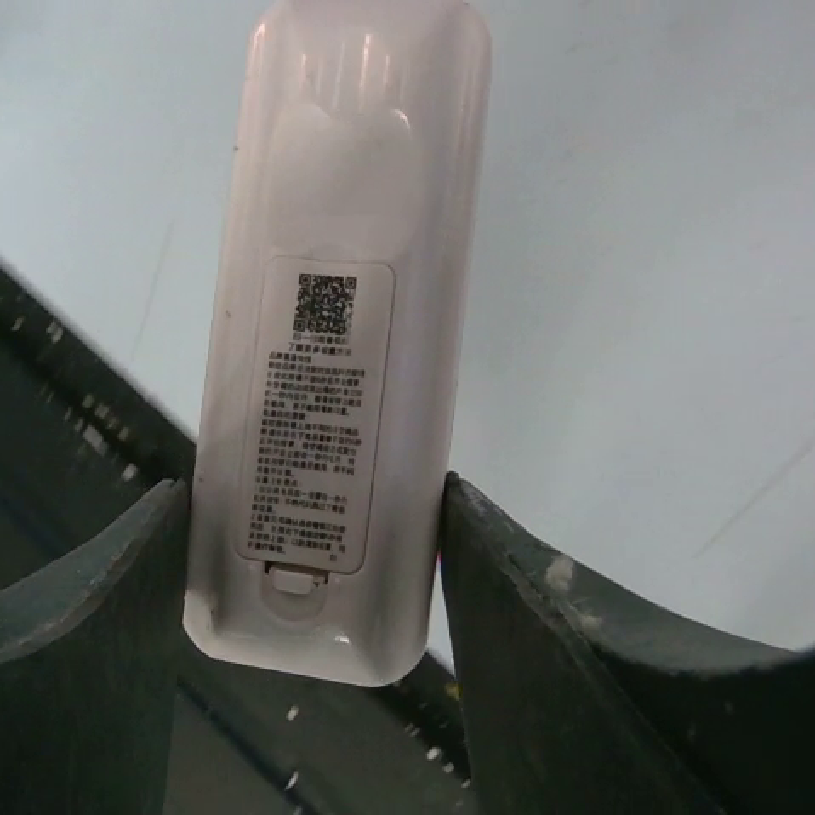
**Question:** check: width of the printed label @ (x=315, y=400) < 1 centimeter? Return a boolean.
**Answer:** False

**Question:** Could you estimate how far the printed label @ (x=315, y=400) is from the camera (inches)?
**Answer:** The printed label @ (x=315, y=400) appears at a camera distance of 5.1 inches.

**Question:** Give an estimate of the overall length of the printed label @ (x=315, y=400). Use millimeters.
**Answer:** Based on the photo, the length of the printed label @ (x=315, y=400) is estimated at 54 millimeters.

